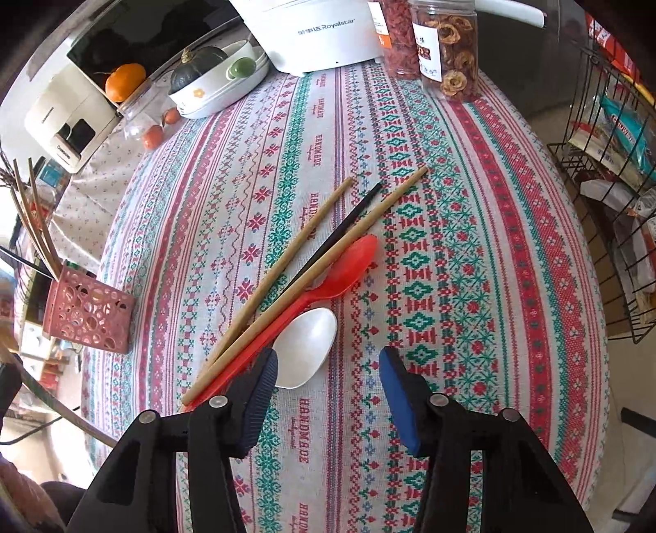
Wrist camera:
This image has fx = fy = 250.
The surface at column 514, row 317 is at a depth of 110 millimeters.
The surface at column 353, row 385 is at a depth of 129 millimeters.
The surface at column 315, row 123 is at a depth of 207 millimeters.
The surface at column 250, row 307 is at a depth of 159 millimeters.
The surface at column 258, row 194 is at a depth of 198 millimeters.
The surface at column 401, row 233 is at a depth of 149 millimeters.
